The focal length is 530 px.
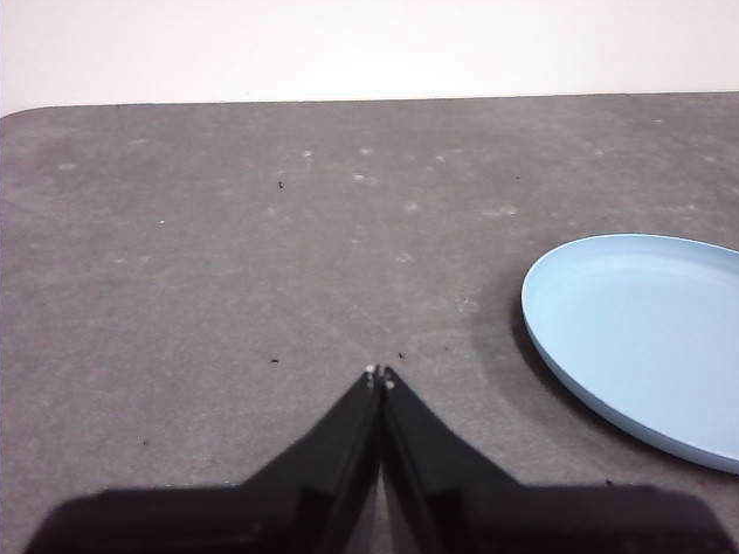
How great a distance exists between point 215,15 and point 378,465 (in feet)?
2.296

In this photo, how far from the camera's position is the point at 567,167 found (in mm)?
560

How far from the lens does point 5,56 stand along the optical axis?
2.193 ft

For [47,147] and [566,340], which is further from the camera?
[47,147]

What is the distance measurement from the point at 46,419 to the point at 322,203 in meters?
0.276

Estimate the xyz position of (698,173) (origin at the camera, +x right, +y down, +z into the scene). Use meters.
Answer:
(0.343, -0.108, 0.550)

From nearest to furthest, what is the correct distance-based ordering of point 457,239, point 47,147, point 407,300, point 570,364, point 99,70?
point 570,364 → point 407,300 → point 457,239 → point 47,147 → point 99,70

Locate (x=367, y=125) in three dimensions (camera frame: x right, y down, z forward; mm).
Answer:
(-2, -190, 665)

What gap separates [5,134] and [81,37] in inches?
6.19

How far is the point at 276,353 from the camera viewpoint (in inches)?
12.25

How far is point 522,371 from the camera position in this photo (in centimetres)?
30.1

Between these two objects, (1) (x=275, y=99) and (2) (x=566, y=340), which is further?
(1) (x=275, y=99)

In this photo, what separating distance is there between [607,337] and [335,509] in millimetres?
286

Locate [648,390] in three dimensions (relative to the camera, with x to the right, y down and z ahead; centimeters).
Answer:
(15.0, 6.1, 28.4)

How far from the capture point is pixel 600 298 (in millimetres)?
351

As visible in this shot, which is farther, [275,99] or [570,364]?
[275,99]

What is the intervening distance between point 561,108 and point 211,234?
0.537 metres

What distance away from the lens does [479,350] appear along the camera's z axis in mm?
317

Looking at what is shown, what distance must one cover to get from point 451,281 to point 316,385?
13.6 cm

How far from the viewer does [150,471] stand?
0.244m

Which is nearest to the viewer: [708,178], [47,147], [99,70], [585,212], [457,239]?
[457,239]

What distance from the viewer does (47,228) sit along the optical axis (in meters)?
0.431

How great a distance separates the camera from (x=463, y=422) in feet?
0.885
